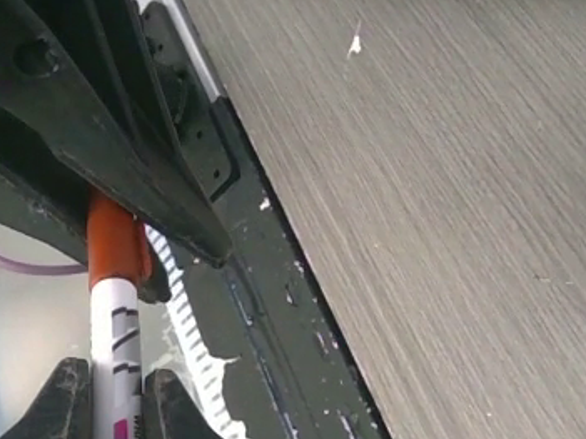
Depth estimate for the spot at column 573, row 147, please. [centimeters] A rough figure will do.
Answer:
39
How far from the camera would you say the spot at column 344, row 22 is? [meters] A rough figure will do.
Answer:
0.49
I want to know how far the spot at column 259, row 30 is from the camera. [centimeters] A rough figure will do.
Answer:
55
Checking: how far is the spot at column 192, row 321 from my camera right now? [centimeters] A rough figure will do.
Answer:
54
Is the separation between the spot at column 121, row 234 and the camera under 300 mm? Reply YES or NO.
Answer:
YES
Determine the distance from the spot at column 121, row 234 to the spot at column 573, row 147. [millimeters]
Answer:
285
